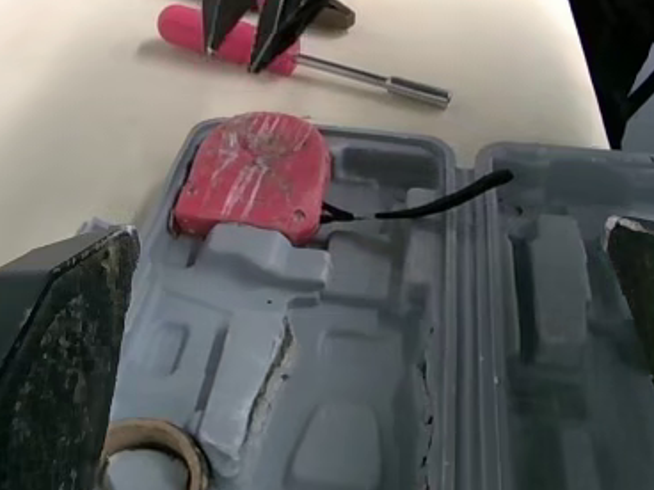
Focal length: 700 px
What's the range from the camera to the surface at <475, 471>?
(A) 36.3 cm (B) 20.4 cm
B
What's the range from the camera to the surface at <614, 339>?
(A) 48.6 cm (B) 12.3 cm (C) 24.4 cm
C
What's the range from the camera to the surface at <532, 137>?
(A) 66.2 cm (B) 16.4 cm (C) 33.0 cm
C
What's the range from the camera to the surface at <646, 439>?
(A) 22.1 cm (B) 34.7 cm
A
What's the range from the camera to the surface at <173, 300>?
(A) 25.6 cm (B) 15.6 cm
A
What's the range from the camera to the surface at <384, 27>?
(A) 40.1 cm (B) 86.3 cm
A
